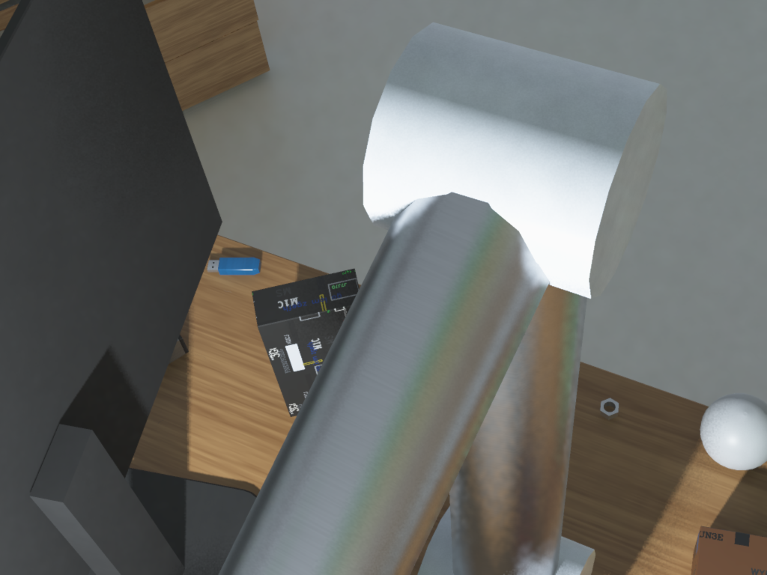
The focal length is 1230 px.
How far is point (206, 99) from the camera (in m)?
2.499
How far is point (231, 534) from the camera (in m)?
1.093
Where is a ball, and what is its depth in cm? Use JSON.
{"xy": [736, 431], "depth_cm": 104.0}
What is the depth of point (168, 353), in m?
1.042
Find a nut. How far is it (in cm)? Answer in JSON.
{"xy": [610, 403], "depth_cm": 113.1}
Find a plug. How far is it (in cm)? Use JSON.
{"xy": [235, 266], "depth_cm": 125.3}
